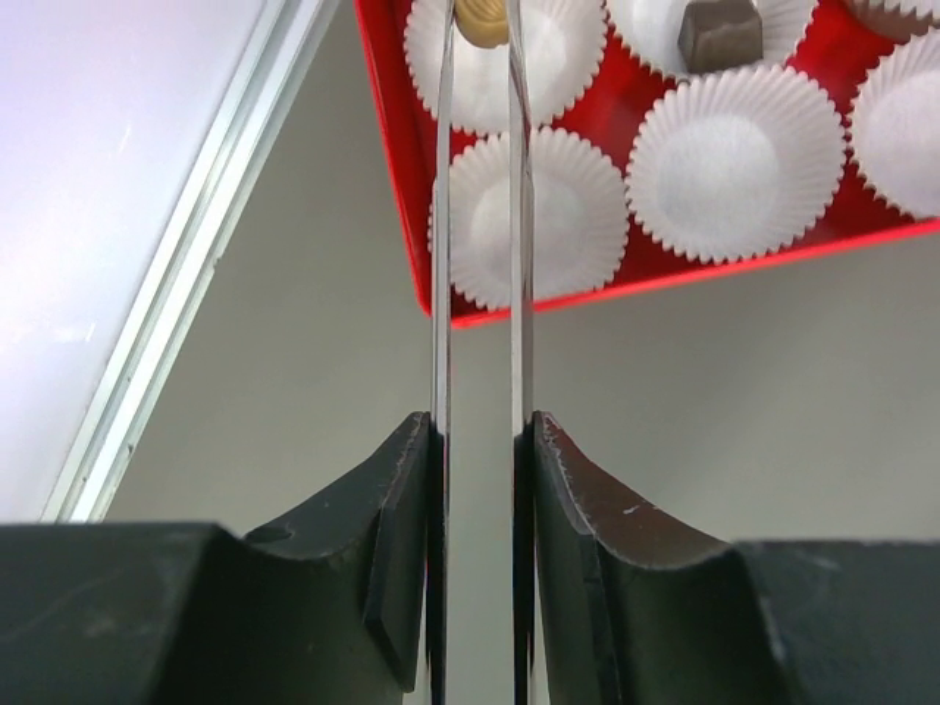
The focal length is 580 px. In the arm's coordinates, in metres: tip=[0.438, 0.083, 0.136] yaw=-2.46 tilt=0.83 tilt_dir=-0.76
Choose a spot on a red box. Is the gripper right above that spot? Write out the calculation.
Red box: at (840, 50)
Going straight down, the gripper lands at: (519, 384)
Offset right in the picture ≈ 0.128 m
Offset up in the picture ≈ 0.133 m
Picture right, in the arm's axes = (cos(yaw), sin(yaw)) = (cos(-2.46), sin(-2.46)) = (-0.777, -0.630)
Picture up, in the arm's axes = (-sin(yaw), cos(yaw)) = (0.630, -0.777)
Move = offset right × picture right + offset up × picture up = 0.128 × (-0.777, -0.630) + 0.133 × (0.630, -0.777) = (-0.016, -0.184) m
Goal = tip + move = (0.438, 0.083) + (-0.016, -0.184) = (0.422, -0.101) m
Distance to move = √((-0.016)² + (-0.184)²) = 0.185 m
Lined up (within 0.02 m)? 0.185 ≥ 0.02, so no
